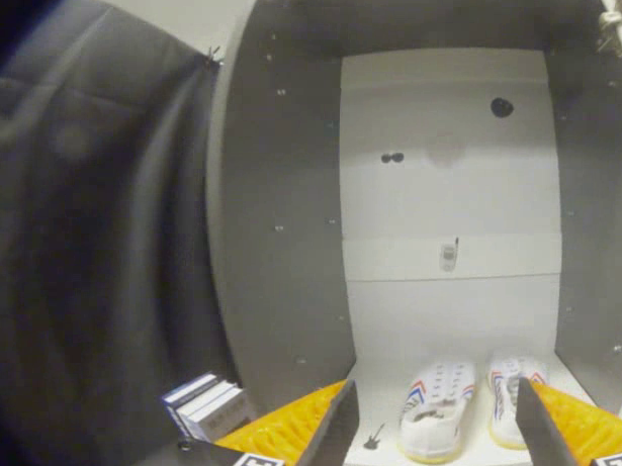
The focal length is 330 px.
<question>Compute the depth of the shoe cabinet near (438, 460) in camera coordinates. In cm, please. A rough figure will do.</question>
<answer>22 cm</answer>
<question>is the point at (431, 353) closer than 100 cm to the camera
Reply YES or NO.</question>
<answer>YES</answer>
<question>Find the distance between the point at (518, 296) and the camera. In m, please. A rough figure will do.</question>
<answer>0.42 m</answer>
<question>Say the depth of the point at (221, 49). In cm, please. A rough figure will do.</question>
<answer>98 cm</answer>
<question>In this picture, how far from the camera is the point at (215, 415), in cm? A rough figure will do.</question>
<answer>50 cm</answer>
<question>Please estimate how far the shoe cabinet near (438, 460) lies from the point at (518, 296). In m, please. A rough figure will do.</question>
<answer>0.32 m</answer>
